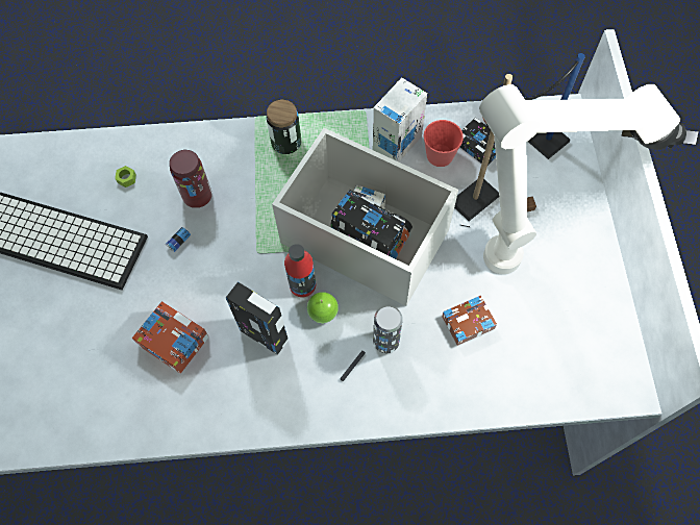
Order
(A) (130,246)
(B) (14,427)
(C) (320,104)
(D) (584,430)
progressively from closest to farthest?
(B) (14,427), (A) (130,246), (D) (584,430), (C) (320,104)

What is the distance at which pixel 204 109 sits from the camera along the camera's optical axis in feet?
8.420

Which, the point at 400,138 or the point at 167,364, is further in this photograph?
the point at 400,138

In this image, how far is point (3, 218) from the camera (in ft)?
5.289

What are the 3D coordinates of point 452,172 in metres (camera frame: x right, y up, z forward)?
(0.228, 0.200, 1.664)

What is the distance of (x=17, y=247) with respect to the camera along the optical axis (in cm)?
158.3

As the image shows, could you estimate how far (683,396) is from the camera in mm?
1334

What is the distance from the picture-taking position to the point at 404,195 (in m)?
1.553

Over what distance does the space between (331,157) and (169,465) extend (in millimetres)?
1030

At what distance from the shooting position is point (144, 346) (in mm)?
1455

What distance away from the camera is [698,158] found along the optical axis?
2458mm

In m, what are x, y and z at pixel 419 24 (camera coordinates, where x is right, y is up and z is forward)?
(0.251, 0.861, 2.710)

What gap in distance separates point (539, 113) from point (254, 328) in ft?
2.194

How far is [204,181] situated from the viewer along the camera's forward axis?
5.156 feet

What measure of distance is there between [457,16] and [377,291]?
1.557 metres

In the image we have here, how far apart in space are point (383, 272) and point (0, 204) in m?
0.850

